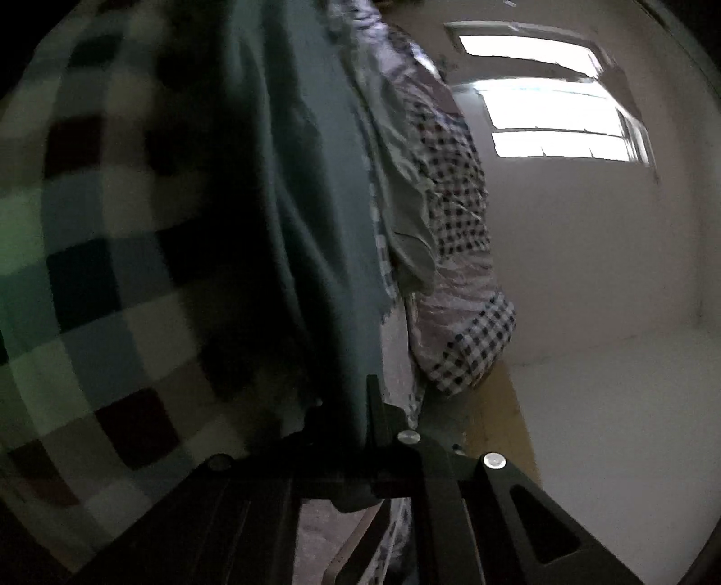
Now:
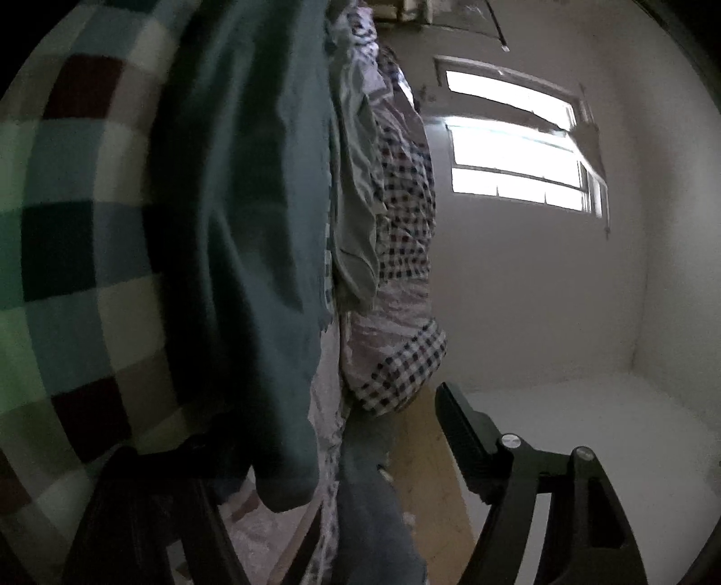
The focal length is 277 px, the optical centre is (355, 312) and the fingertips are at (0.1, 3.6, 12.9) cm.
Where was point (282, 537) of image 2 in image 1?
[342, 528]
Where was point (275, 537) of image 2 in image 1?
[332, 527]
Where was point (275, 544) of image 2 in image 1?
[333, 534]
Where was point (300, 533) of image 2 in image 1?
[362, 523]
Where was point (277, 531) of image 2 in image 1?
[335, 522]
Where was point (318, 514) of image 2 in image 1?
[385, 505]
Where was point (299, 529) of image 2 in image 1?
[362, 521]
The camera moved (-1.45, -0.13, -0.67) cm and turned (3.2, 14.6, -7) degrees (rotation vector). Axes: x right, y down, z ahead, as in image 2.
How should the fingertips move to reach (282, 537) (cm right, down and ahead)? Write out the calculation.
Same point in image 1: (342, 528)
Lens distortion: too large to triangulate
Depth ≈ 15.3 cm
Right of the camera ≈ -5.5 cm
Down from the camera ≈ 17.1 cm
Offset = (right, down, depth) - fingertips = (-5.5, 17.1, 15.3) - (0.1, 3.6, 12.9) = (-5.6, 13.5, 2.4) cm
Between the fingers? no
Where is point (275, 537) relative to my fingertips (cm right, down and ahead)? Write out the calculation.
Same point in image 1: (332, 527)
Lens distortion: too large to triangulate
Depth ≈ 14.1 cm
Right of the camera ≈ -5.7 cm
Down from the camera ≈ 15.9 cm
Offset = (right, down, depth) - fingertips = (-5.7, 15.9, 14.1) - (0.1, 3.6, 12.9) = (-5.8, 12.3, 1.2) cm
Between the fingers? no
